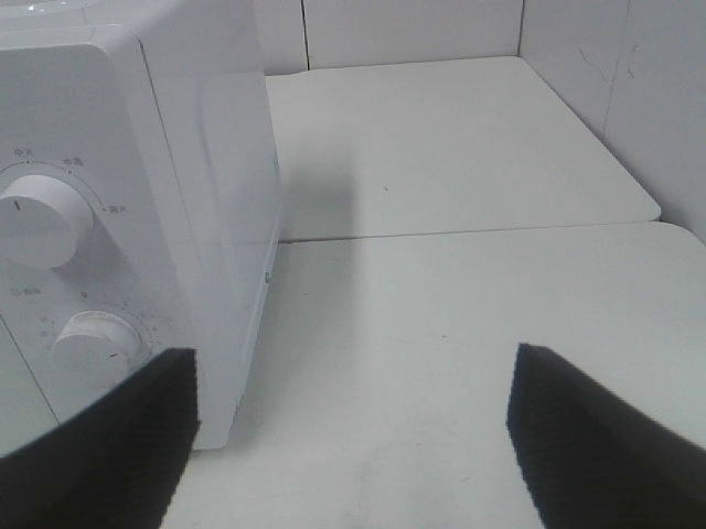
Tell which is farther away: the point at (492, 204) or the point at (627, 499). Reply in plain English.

It would be the point at (492, 204).

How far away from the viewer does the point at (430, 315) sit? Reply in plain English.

17.6 in, roughly.

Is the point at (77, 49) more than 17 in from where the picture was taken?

no

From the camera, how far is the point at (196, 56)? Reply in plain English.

11.9 in from the camera.

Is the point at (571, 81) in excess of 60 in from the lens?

no

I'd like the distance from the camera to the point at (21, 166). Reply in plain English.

Approximately 9.1 in.

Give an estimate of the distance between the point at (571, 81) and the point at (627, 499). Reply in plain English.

Roughly 31.6 in in a straight line.

